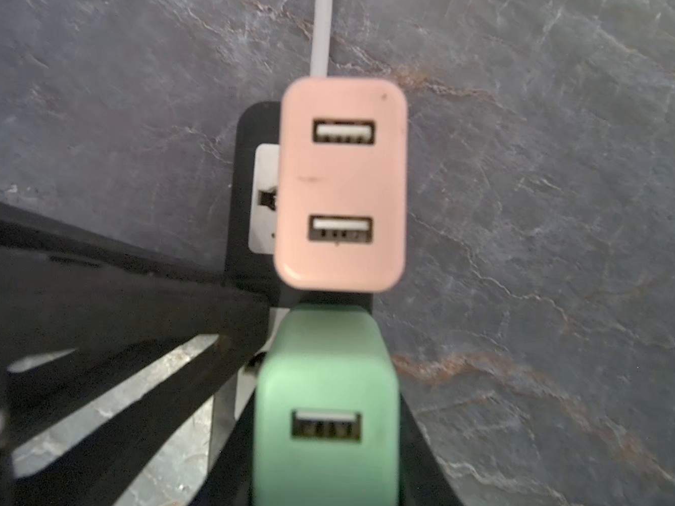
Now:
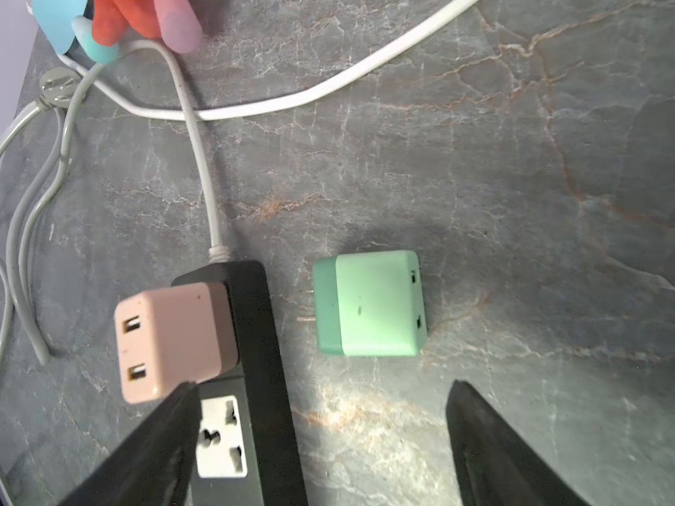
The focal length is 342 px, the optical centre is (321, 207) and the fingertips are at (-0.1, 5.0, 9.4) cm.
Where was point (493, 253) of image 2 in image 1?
[670, 240]
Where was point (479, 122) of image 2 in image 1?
out of view
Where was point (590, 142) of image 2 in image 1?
out of view
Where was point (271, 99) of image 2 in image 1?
out of view
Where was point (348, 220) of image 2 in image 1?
[520, 142]
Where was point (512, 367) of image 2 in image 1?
[654, 356]
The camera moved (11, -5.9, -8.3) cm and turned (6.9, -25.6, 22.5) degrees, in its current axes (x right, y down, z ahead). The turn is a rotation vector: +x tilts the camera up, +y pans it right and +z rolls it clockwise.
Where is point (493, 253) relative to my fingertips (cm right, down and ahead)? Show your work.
Match in image 1: (670, 240)
Lens distortion: small
Corrected for the turn = (670, 240) rotated by (-6.9, 25.6, -22.5) degrees = (1278, -1)
Shift in x = 1278 - 493 = 785 px
Pixels from centre = 1278 - 321 = 957 px
Depth = (focal length * move right - pixels from centre * move ahead) / shift = (342 * 11 - 957 * (-8.3)) / 785 = (3762 - (-7943.1)) / 785 = 11705.1 / 785 = 14.9 cm
Right of the camera = (x - centre x) * depth / focal length = (493 - 321) * 14.9 / 342 = 7.5 cm
Down from the camera = (y - centre y) * depth / focal length = (253 - 207) * 14.9 / 342 = 2.0 cm
Offset = (right, down, depth) - fingertips = (7.5, 2.0, 14.9) - (-0.1, 5.0, 9.4) = (7.6, -3.0, 5.5) cm
Between the fingers? no
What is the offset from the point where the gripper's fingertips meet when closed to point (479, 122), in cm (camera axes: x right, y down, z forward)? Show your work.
Match in image 1: out of view, so can't triangulate
Estimated depth: about 15.7 cm
Right of the camera: about 7.2 cm
Down from the camera: about -3.6 cm
Offset = (right, down, depth) - fingertips = (7.2, -3.6, 15.7) - (-0.1, 5.0, 9.4) = (7.3, -8.6, 6.3) cm
Between the fingers? no
